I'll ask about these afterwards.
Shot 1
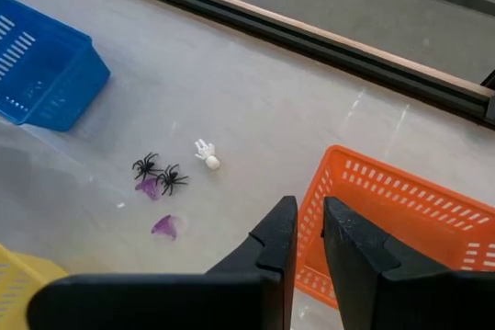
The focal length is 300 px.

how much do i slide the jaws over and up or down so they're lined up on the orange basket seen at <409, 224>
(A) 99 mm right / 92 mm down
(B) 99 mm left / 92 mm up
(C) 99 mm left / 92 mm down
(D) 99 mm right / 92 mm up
(A) 99 mm right / 92 mm down
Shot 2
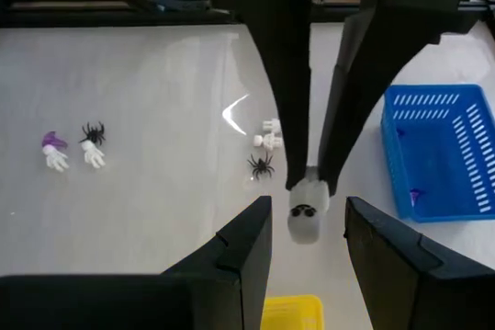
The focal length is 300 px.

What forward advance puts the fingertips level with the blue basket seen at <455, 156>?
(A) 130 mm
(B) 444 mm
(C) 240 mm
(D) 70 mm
(C) 240 mm
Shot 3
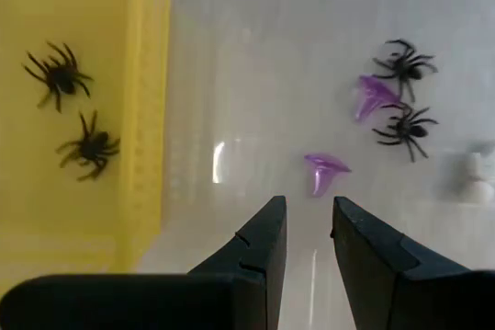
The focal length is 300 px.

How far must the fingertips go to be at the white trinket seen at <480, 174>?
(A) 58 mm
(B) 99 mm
(B) 99 mm
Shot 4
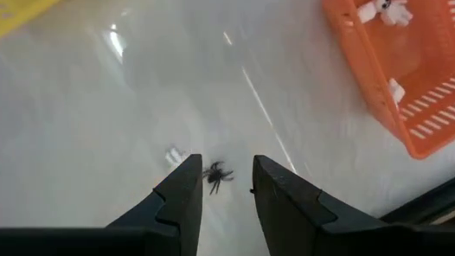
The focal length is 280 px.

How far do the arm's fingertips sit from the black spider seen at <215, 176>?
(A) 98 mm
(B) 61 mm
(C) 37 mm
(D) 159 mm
(D) 159 mm
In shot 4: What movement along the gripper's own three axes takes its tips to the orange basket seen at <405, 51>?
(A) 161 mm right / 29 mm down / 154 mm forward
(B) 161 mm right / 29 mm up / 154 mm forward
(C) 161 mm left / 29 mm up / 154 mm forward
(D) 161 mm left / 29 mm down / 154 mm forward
(B) 161 mm right / 29 mm up / 154 mm forward
